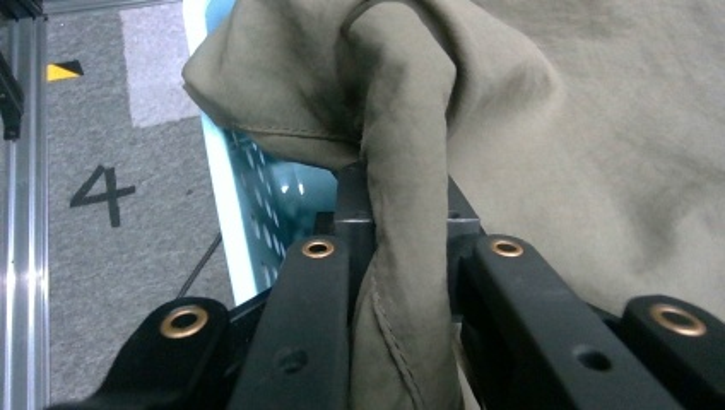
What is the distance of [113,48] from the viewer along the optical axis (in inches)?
38.24

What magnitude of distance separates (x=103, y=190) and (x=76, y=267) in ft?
0.589

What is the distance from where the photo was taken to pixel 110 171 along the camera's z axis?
86.9 cm

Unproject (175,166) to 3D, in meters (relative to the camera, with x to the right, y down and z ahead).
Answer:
(-0.449, -0.093, 0.884)

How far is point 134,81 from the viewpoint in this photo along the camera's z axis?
0.947m

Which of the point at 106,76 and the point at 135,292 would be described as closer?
the point at 135,292

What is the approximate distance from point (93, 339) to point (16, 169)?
1.418ft

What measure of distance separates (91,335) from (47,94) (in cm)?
60.9

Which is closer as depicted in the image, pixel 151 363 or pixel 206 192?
pixel 151 363

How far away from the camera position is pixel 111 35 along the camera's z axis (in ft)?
3.228

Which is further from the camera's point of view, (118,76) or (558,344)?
(118,76)

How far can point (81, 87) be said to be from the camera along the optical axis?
0.931 metres

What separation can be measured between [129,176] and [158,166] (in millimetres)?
68

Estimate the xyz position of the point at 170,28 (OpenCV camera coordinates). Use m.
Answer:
(-0.526, -0.484, 1.005)

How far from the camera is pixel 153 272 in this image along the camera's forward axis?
2.646 feet

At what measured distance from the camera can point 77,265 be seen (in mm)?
798

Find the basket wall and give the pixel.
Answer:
[257,212]

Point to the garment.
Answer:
(402, 257)

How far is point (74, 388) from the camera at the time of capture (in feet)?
2.378
